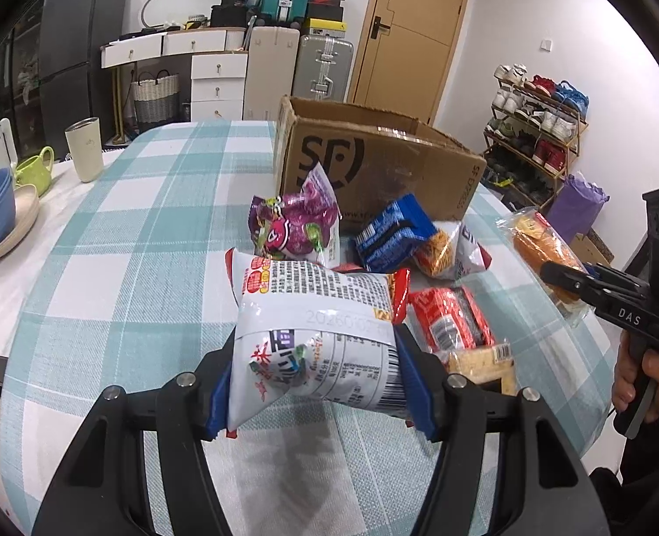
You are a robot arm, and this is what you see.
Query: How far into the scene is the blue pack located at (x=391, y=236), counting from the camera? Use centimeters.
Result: 22
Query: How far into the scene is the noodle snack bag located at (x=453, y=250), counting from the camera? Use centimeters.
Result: 26
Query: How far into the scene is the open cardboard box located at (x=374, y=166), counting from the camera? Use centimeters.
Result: 26
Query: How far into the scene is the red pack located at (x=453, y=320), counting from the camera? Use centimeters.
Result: 20
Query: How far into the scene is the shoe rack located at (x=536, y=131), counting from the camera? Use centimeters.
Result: 143
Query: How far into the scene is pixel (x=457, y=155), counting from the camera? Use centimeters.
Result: 26
